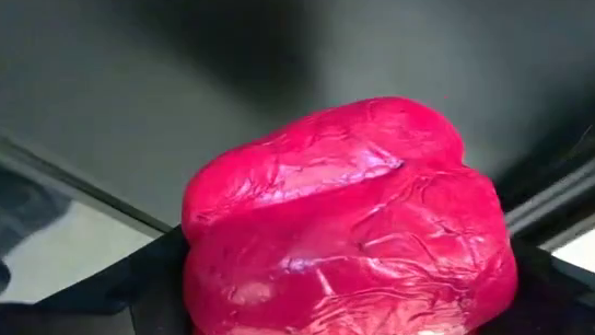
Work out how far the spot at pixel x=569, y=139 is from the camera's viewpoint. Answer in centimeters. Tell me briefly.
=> 19.6 centimetres, roughly.
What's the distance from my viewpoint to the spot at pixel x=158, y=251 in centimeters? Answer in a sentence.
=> It's roughly 7.8 centimetres from the lens.
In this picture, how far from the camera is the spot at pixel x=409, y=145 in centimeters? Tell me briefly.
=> Depth: 7.4 centimetres.
